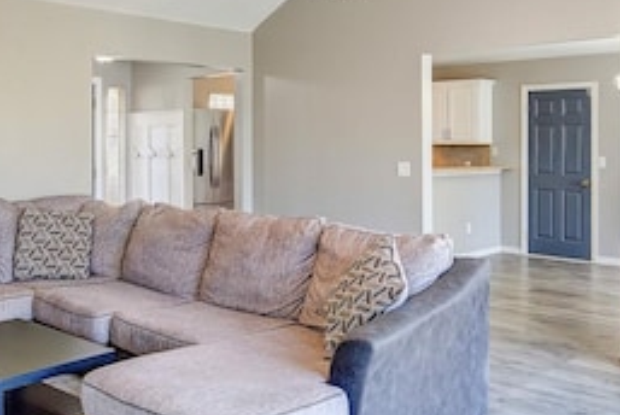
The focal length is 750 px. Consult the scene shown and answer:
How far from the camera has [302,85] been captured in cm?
669

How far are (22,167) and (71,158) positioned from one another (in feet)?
1.34

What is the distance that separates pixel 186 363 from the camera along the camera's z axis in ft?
9.94

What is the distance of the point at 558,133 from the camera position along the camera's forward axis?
28.0 feet

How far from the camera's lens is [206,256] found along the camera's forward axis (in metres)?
4.49

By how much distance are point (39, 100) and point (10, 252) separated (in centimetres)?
127

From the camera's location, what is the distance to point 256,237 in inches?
165

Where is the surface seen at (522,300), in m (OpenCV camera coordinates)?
(1.82, 0.77, 6.46)

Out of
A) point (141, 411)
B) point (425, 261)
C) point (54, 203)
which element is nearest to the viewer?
point (141, 411)

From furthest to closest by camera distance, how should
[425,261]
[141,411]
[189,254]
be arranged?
[189,254] > [425,261] > [141,411]

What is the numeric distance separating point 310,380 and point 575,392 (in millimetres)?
1985

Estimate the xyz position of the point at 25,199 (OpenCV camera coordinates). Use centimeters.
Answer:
(-214, -9, 574)

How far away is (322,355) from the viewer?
3218 millimetres

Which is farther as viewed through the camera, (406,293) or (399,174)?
(399,174)

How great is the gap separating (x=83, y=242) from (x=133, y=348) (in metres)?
1.44

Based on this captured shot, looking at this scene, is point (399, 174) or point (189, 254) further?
point (399, 174)

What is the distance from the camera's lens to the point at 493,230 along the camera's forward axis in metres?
9.00

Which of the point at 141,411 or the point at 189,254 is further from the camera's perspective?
the point at 189,254

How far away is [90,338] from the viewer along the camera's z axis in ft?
13.8

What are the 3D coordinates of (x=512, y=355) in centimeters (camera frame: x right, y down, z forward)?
(129, 92, 482)

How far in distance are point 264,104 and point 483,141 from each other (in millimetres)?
3053

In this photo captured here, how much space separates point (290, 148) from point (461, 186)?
248 centimetres

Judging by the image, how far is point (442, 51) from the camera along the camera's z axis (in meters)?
5.63
